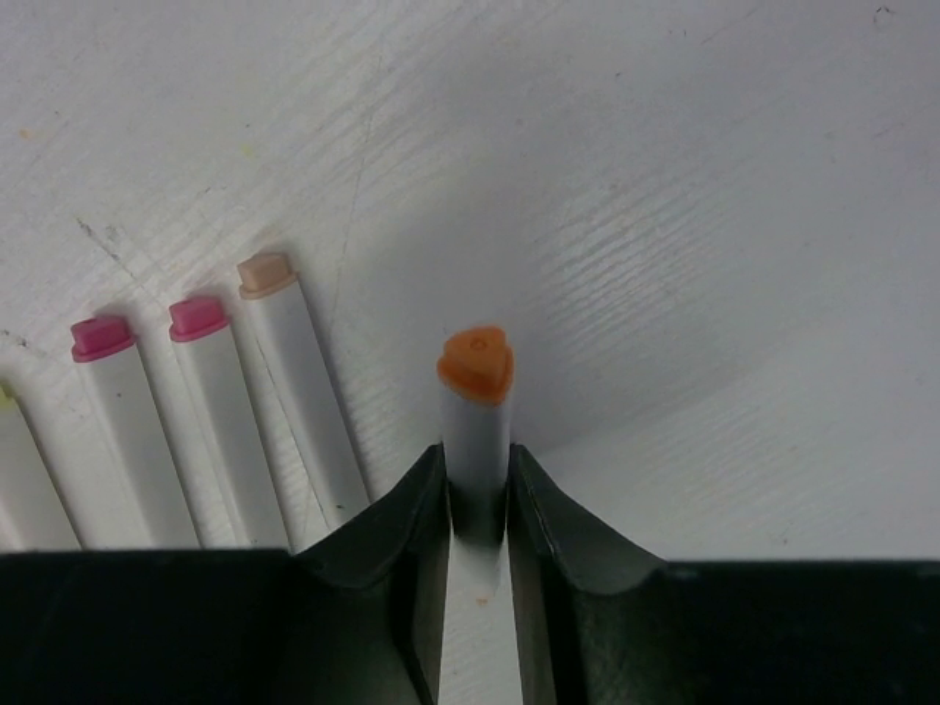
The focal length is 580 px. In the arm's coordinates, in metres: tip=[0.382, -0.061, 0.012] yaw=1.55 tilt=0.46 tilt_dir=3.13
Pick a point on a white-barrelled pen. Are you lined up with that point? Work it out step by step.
White-barrelled pen: pixel (34, 522)
Going straight down, the gripper lands at: (476, 431)
Offset right in the image ≈ -0.121 m
Offset up in the image ≈ -0.028 m
Image right, in the arm's axes = (cos(yaw), sin(yaw)) = (cos(1.55), sin(1.55)) = (0.021, 1.000)
Image up, in the arm's axes = (-sin(yaw), cos(yaw)) = (-1.000, 0.021)
Move = offset right * image right + offset up * image up = -0.121 * (0.021, 1.000) + (-0.028) * (-1.000, 0.021) = (0.025, -0.122) m
New position = tip + move = (0.382, -0.061) + (0.025, -0.122) = (0.407, -0.183) m
Length of the move = sqrt(0.025^2 + (-0.122)^2) = 0.125 m
Lined up (within 0.02 m)? 0.125 >= 0.02, so no
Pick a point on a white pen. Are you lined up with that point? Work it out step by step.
White pen: pixel (200, 334)
Going straight down, the gripper lands at: (476, 431)
Offset right in the image ≈ -0.063 m
Offset up in the image ≈ 0.030 m
Image right, in the arm's axes = (cos(yaw), sin(yaw)) = (cos(1.55), sin(1.55)) = (0.021, 1.000)
Image up, in the arm's axes = (-sin(yaw), cos(yaw)) = (-1.000, 0.021)
Move = offset right * image right + offset up * image up = -0.063 * (0.021, 1.000) + 0.030 * (-1.000, 0.021) = (-0.031, -0.062) m
New position = tip + move = (0.382, -0.061) + (-0.031, -0.062) = (0.351, -0.123) m
Length of the move = sqrt((-0.031)^2 + (-0.062)^2) = 0.069 m
Lined up (within 0.02 m)? 0.069 >= 0.02, so no
